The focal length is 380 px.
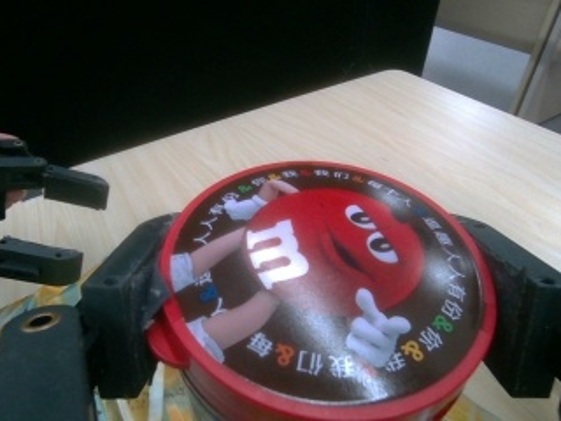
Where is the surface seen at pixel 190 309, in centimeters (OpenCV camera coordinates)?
(-1.6, 1.8, 6.9)

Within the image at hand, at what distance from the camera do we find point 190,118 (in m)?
0.986

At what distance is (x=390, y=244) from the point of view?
0.082 meters

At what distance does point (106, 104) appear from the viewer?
33.05 inches

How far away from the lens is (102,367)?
68 millimetres

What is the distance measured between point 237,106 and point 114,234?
30.75 inches

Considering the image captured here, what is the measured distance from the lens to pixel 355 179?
0.098m

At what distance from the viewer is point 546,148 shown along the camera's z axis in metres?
0.427

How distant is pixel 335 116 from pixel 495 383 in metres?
0.348

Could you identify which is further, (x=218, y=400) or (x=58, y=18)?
(x=58, y=18)

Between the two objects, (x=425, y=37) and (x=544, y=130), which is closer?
(x=544, y=130)

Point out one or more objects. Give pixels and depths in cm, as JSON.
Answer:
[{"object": "cartoon lid", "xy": [325, 281], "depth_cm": 7.4}]

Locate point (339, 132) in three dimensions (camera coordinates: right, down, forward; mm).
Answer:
(71, -95, 463)

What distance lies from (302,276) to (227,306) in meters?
0.016

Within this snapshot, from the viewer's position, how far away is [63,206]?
366 mm

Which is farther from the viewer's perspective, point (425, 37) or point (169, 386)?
point (425, 37)

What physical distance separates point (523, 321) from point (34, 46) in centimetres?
87.1

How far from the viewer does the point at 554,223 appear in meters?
0.336
